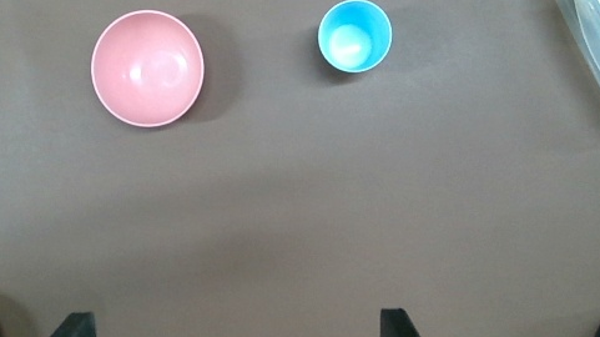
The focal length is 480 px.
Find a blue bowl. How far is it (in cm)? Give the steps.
Position in the image: (357, 29)
Edge pixels: (318, 35), (391, 35)
Size in the image = 391 - 318 = 73 px
True size ≈ 8.1 cm
Distance = focal length · true size / size in the image = 480 · 8.1 / 73 = 53.3 cm
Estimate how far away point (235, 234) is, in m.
0.614
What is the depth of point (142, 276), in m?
0.629
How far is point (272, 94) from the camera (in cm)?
60.2
